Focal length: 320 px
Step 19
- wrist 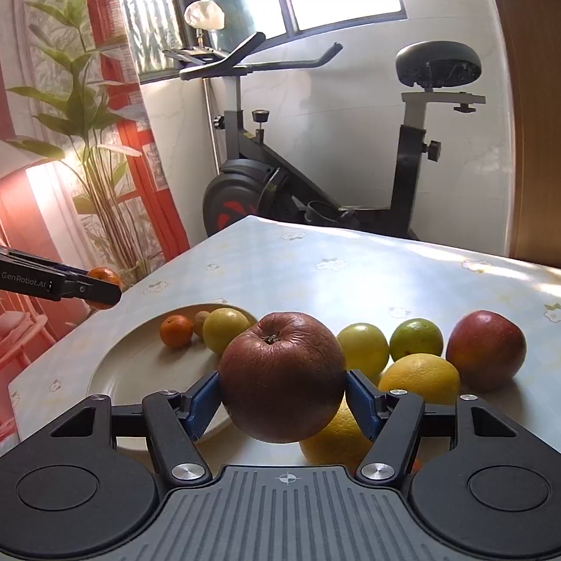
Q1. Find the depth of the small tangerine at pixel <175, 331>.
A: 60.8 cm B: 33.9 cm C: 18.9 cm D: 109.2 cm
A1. B

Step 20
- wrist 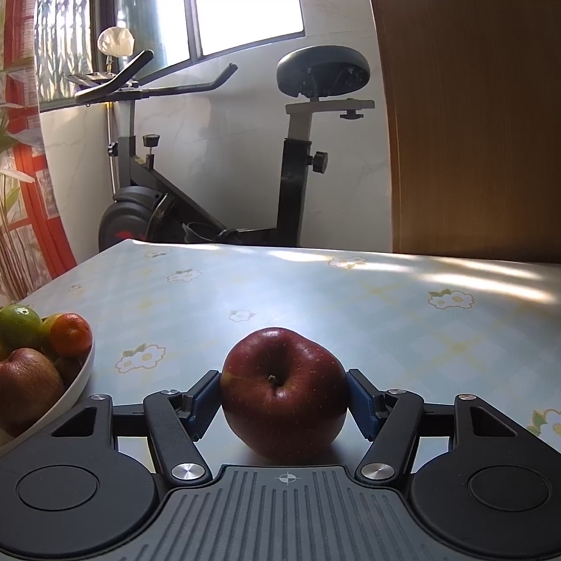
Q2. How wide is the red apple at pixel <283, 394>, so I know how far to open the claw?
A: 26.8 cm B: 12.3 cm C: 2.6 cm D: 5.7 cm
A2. D

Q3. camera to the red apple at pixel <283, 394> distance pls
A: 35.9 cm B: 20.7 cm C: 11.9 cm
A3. C

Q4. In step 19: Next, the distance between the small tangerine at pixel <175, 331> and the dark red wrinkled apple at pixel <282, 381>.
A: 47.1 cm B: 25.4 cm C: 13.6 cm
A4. B

